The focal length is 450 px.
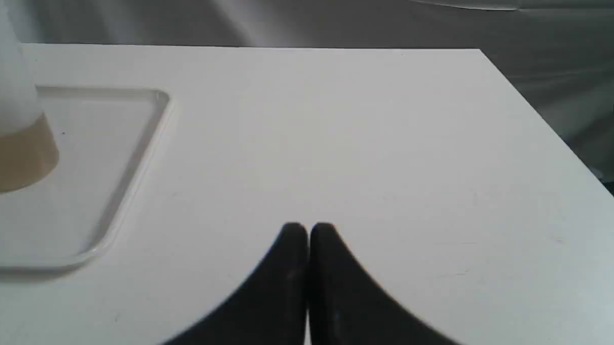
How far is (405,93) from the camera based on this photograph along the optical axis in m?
0.571

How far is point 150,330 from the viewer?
0.281 m

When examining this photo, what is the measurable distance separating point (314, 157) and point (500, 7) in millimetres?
619

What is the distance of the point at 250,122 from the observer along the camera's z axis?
48.7 centimetres

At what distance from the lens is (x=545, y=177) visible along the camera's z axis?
0.445 meters

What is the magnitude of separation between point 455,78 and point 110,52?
0.466 m

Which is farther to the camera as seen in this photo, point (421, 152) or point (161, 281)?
point (421, 152)

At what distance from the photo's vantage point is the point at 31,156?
1.218 ft

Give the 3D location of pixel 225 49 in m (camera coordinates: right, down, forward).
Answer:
(-0.116, -0.176, 0.641)

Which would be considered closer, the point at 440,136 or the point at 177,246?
the point at 177,246

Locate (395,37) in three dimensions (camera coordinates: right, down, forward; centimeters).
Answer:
(17.0, -26.0, 86.1)

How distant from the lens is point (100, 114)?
473 mm

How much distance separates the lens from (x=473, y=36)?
88.2cm

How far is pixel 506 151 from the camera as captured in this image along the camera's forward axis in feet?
1.570

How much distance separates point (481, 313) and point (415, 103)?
30.0 centimetres

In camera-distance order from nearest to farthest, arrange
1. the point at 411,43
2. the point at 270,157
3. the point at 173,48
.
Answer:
the point at 270,157, the point at 173,48, the point at 411,43

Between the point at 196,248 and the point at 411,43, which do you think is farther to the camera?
the point at 411,43

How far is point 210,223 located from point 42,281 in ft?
0.388

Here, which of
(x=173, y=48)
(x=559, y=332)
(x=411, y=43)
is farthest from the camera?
(x=411, y=43)

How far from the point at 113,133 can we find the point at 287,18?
0.464 m

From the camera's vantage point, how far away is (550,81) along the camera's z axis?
97.7 cm

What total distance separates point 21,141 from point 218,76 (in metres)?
0.258

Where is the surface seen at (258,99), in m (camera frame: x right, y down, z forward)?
(-0.058, -0.087, 0.529)
